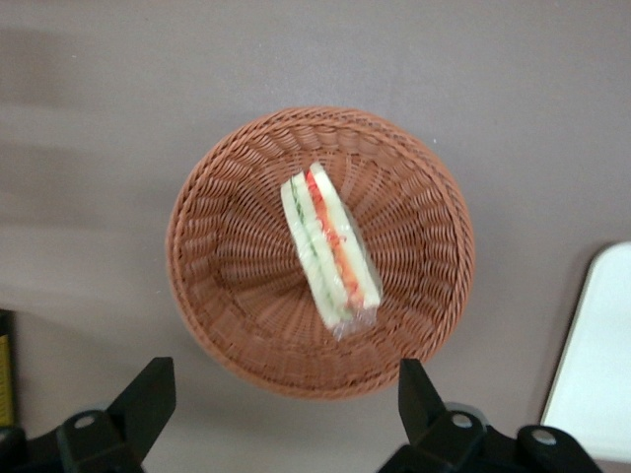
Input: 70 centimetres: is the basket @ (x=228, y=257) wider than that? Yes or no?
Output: No.
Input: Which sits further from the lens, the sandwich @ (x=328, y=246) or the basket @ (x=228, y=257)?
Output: basket
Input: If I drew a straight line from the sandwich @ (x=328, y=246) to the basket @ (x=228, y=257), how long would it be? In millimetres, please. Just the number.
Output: 145
